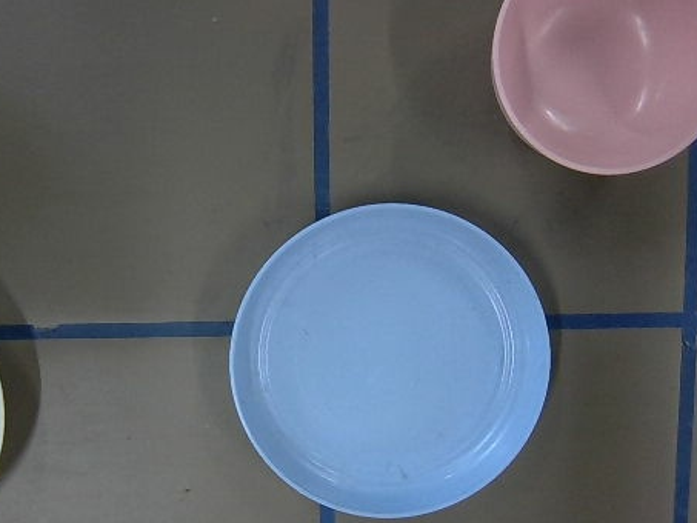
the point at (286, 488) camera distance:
47.4 cm
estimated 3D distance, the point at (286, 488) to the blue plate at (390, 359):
11.3 cm
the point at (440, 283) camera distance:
46.8 cm
